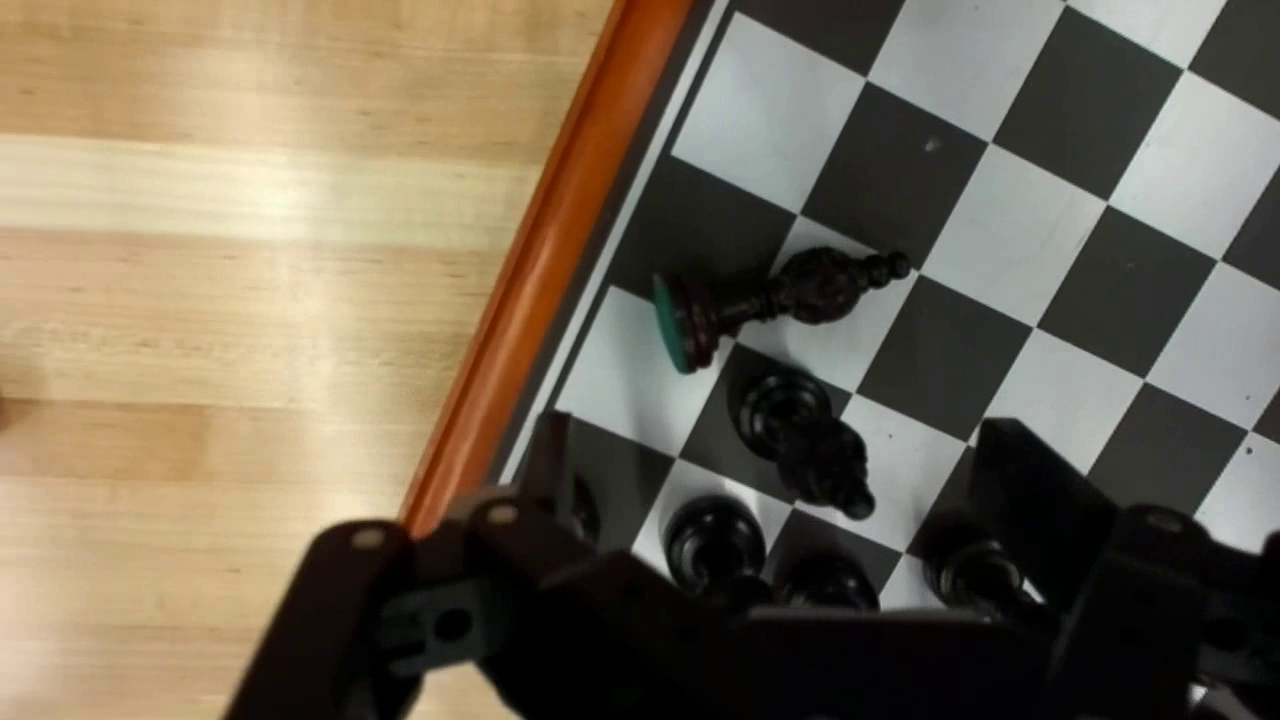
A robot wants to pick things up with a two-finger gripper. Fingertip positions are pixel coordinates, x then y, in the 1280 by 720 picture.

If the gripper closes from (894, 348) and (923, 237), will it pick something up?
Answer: No

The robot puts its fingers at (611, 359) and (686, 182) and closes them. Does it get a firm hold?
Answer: No

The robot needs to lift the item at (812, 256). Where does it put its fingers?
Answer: [[773, 215], [788, 359]]

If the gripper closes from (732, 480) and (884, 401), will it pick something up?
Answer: Yes

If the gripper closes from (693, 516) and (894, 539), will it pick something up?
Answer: No

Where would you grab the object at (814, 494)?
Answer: [[733, 474], [864, 379]]

